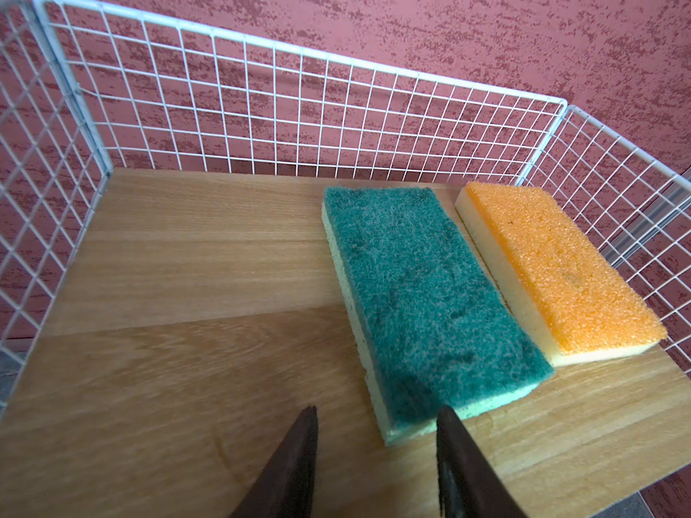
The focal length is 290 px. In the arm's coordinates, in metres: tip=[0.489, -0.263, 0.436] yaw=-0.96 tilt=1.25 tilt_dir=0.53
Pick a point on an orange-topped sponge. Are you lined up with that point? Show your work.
Orange-topped sponge: pixel (558, 269)
Going straight down, the gripper lands at: (365, 438)
Error right in the picture ≈ 0.102 m
Error up in the picture ≈ 0.078 m
Picture right, in the arm's axes = (cos(yaw), sin(yaw)) = (cos(-0.96), sin(-0.96)) = (0.574, -0.819)
Picture up, in the arm's axes = (-sin(yaw), cos(yaw)) = (0.819, 0.574)
Move = error right · picture right + error up · picture up = 0.102 · (0.574, -0.819) + 0.078 · (0.819, 0.574) = (0.122, -0.039) m
Goal = tip + move = (0.489, -0.263) + (0.122, -0.039) = (0.611, -0.302) m
Length of the move = √(0.122² + (-0.039)²) = 0.128 m
Lined up (within 0.02 m)? 0.128 ≥ 0.02, so no
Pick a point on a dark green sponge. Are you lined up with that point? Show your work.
Dark green sponge: pixel (424, 304)
Going straight down, the gripper lands at: (365, 438)
Error right in the picture ≈ 0.018 m
Error up in the picture ≈ 0.042 m
Picture right, in the arm's axes = (cos(yaw), sin(yaw)) = (cos(-0.96), sin(-0.96)) = (0.574, -0.819)
Picture up, in the arm's axes = (-sin(yaw), cos(yaw)) = (0.819, 0.574)
Move = error right · picture right + error up · picture up = 0.018 · (0.574, -0.819) + 0.042 · (0.819, 0.574) = (0.045, 0.009) m
Goal = tip + move = (0.489, -0.263) + (0.045, 0.009) = (0.534, -0.254) m
Length of the move = √(0.045² + 0.009²) = 0.046 m
Lined up (within 0.02 m)? 0.046 ≥ 0.02, so no
